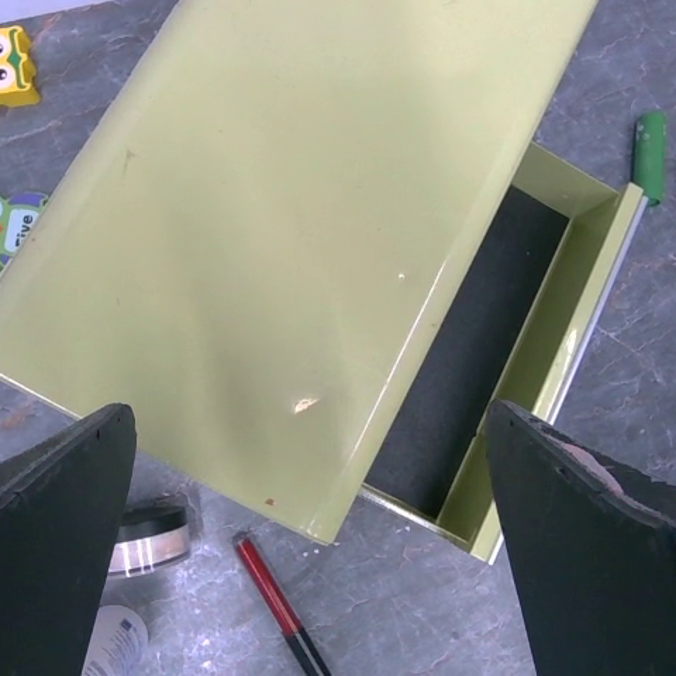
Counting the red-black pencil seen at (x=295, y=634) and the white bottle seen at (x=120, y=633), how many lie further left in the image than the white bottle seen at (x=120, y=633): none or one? none
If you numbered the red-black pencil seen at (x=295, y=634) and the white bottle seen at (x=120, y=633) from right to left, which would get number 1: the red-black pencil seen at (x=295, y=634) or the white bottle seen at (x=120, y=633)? the red-black pencil
